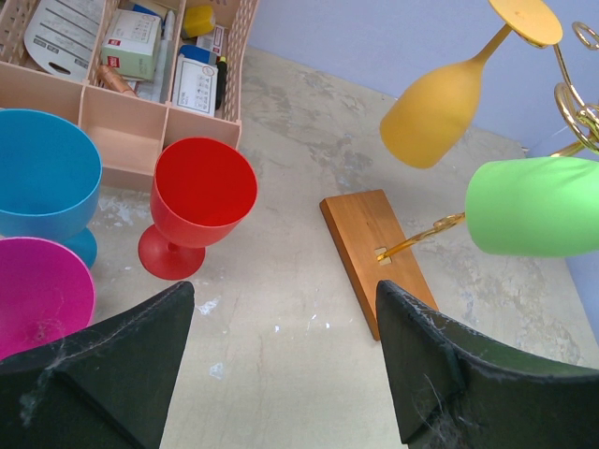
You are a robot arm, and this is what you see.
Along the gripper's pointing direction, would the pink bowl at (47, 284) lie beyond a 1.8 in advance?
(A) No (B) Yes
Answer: (B) Yes
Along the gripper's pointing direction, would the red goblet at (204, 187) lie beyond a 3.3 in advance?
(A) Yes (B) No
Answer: (A) Yes
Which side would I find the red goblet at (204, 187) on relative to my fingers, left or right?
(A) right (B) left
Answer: (B) left
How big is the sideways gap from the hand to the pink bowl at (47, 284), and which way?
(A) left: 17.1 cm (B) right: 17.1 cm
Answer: (A) left: 17.1 cm
